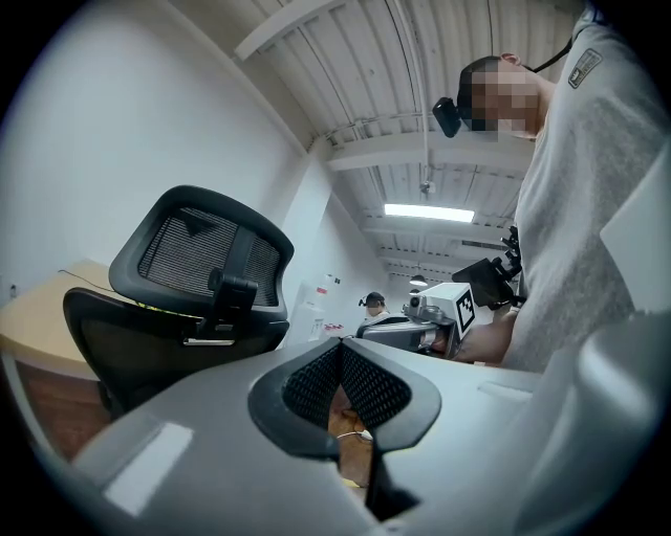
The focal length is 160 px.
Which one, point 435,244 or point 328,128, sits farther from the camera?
point 435,244

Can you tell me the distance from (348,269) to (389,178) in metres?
1.97

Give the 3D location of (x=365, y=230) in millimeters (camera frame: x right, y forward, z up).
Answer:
(663, 3565, 805)

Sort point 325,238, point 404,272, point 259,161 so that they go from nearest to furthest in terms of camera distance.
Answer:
point 259,161 → point 325,238 → point 404,272

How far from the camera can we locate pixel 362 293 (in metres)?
4.36

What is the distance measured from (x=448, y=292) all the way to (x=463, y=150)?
174.4 centimetres

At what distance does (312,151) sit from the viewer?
1.67 metres

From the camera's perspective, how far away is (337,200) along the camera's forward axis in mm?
2526

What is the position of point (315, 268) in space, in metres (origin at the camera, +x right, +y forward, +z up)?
(-0.336, 2.426, -0.048)

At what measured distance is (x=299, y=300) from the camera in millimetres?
1971

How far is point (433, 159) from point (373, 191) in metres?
1.39

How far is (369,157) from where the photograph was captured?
1.57 m

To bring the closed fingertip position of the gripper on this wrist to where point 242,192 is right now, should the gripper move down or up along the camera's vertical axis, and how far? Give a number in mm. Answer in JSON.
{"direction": "up", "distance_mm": 733}

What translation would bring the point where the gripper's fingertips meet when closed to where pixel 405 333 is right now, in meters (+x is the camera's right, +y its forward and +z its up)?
(0.067, 0.047, -0.021)

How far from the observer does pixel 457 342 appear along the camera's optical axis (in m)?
0.17

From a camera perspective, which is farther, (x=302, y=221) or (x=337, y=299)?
(x=337, y=299)

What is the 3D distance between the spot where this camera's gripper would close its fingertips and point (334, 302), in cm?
308.7

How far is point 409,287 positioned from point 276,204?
16.115 ft

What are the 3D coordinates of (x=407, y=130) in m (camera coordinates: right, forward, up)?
(0.802, 1.375, 1.542)

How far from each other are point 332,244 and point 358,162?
1.41m

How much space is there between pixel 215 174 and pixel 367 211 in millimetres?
2915

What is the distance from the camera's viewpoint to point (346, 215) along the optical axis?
9.584 feet

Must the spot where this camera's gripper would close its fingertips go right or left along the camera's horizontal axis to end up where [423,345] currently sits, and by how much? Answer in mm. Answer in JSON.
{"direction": "right", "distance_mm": 94}

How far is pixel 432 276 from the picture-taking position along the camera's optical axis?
4726 mm

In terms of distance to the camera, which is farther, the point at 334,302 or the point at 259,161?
the point at 334,302

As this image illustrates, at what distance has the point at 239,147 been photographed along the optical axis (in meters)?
1.09

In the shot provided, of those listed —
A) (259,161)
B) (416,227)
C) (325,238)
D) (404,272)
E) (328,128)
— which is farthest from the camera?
(404,272)
